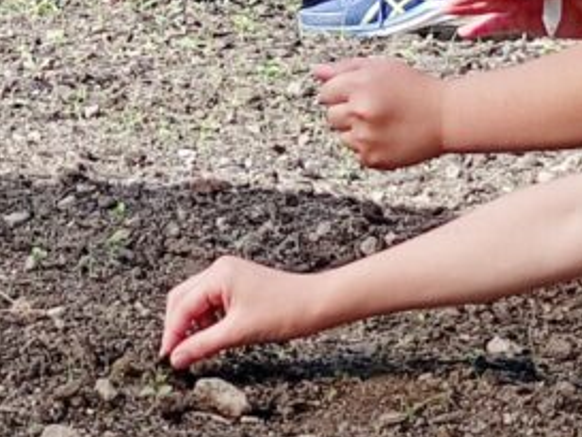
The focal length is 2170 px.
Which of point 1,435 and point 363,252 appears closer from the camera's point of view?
point 1,435

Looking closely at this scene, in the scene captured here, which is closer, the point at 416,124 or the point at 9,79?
the point at 416,124

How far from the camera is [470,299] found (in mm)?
2640

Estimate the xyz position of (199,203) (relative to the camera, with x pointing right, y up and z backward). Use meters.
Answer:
(-0.15, 0.02, -3.57)

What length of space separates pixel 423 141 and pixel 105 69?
1.91 m

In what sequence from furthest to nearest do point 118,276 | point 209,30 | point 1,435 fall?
point 209,30 > point 118,276 > point 1,435

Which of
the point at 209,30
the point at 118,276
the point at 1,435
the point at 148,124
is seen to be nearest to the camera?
the point at 1,435

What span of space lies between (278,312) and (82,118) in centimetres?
154

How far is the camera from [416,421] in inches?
107

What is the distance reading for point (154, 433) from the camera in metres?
2.63

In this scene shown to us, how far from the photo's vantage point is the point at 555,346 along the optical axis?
9.82 feet

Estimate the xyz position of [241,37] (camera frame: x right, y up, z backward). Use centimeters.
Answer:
(-11, 40, -479)

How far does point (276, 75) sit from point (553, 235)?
6.42ft

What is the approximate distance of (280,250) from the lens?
10.9ft

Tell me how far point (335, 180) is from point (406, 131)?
3.91ft

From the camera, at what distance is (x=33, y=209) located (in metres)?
3.47

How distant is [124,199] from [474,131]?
1.03 meters

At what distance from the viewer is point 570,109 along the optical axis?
2651 mm

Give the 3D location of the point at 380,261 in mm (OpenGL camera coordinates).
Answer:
(107, -51, -2613)

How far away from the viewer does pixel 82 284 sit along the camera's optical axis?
10.3 feet

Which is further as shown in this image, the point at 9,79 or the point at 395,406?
the point at 9,79

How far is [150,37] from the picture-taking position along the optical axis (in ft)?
15.7

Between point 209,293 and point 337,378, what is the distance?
22cm
